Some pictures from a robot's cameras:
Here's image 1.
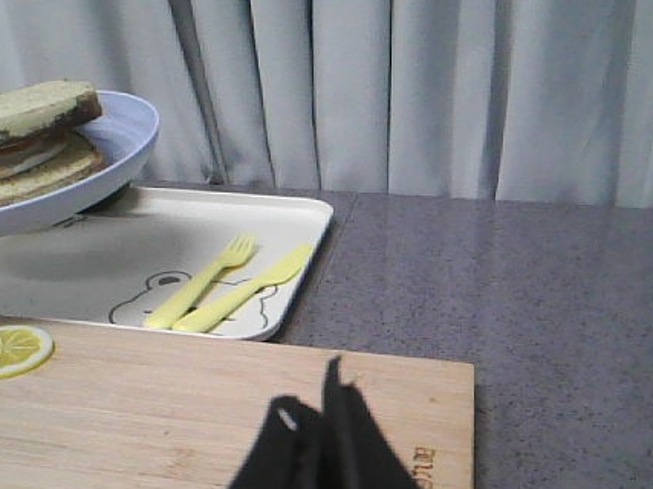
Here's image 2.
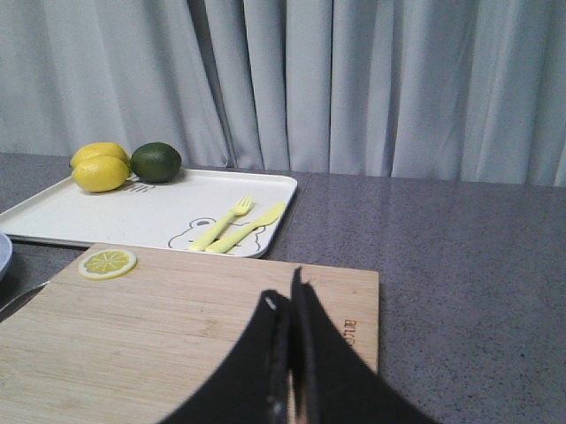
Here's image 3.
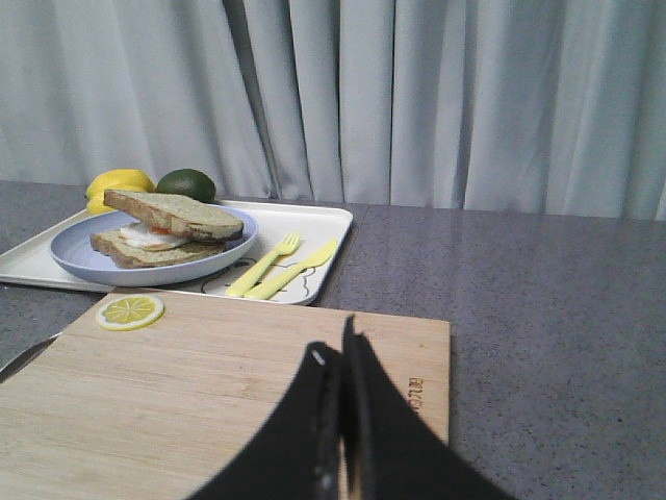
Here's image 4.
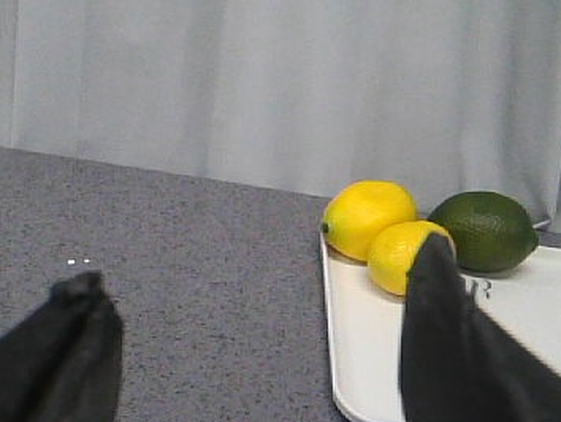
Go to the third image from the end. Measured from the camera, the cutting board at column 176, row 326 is 0.380 m away.
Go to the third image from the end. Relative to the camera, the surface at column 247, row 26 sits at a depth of 0.705 m.
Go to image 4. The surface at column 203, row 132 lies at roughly 0.746 m from the camera.
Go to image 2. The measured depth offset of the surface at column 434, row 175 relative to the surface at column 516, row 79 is 0.098 m.
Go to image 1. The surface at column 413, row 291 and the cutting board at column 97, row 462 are 0.282 m apart.
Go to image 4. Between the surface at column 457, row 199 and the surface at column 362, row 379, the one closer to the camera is the surface at column 362, row 379.
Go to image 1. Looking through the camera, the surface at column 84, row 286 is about 0.576 m away.
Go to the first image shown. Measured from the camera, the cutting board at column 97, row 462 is 0.374 m away.
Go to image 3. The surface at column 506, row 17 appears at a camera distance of 0.628 m.
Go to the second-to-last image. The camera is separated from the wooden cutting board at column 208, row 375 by 0.390 m.
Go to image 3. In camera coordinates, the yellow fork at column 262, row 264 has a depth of 0.572 m.
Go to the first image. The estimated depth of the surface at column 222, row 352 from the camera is 0.465 m.
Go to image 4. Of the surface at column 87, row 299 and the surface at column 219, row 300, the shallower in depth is the surface at column 87, row 299.
